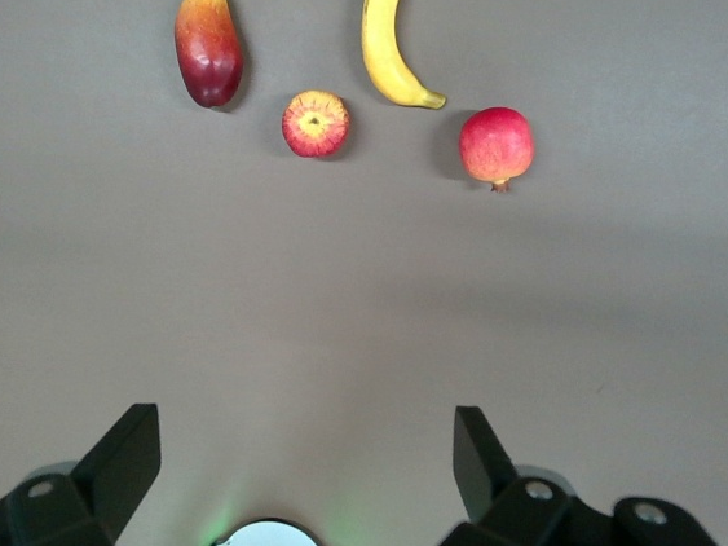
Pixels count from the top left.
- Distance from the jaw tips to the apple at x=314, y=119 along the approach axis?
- ~359 millimeters.
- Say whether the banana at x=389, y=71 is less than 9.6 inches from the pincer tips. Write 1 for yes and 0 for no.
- 0
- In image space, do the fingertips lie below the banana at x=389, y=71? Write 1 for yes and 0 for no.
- 1.
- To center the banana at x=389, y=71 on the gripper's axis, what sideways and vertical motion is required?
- Right: 64 millimeters; up: 207 millimeters.
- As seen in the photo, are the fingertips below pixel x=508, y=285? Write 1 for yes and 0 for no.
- 1.
